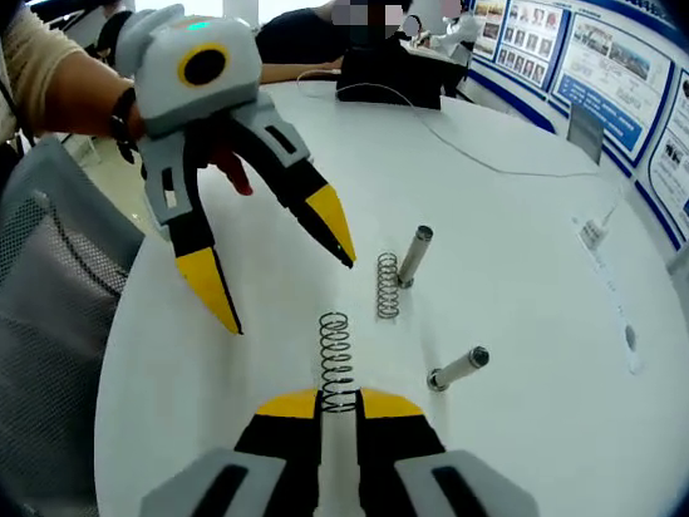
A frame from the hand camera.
How far does the spot at <191, 102> lie from the point of view of this shot in cm? Reply in plain English.
Roughly 11.1 cm.
How much farther away does the spot at <493, 274> sit than the spot at <160, 216> in cm? Reply in plain English.
It's 11.0 cm farther away.
Tell me if the spot at <252, 124> is nearer to the camera than 6.2 cm. Return a boolean.
false
Is the spot at <498, 313> or the spot at <555, 227> the nearer one? Reply in plain English.
Closer: the spot at <498, 313>
